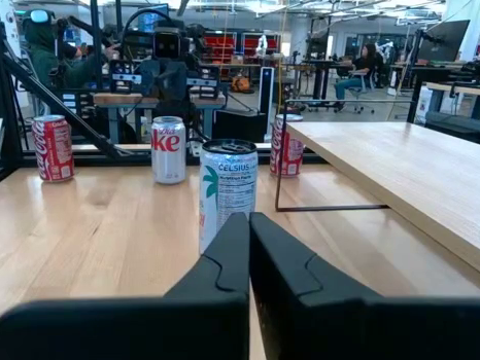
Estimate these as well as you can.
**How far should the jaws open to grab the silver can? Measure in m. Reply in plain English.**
Width-wise, the silver can comes in at 0.065 m.

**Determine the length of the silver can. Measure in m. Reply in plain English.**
The true length of the silver can, not its pixel size, is 0.128 m.

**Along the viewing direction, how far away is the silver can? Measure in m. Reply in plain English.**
The range from the camera to the silver can is 0.615 m.

